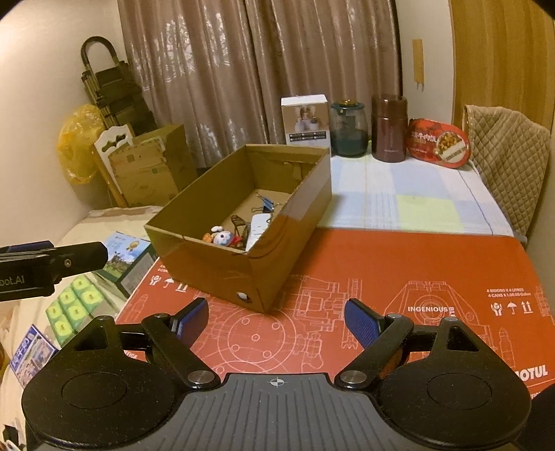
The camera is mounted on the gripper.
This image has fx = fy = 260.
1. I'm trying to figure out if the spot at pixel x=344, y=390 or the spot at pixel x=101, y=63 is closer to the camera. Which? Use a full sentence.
In the comparison between the spot at pixel x=344, y=390 and the spot at pixel x=101, y=63, the closer to the camera is the spot at pixel x=344, y=390.
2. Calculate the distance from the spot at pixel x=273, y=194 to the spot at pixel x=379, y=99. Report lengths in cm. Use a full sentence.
The straight-line distance between the spot at pixel x=273, y=194 and the spot at pixel x=379, y=99 is 40.6cm.
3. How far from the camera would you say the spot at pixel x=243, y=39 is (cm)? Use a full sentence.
Seen from the camera, the spot at pixel x=243, y=39 lies at a depth of 124.1cm.
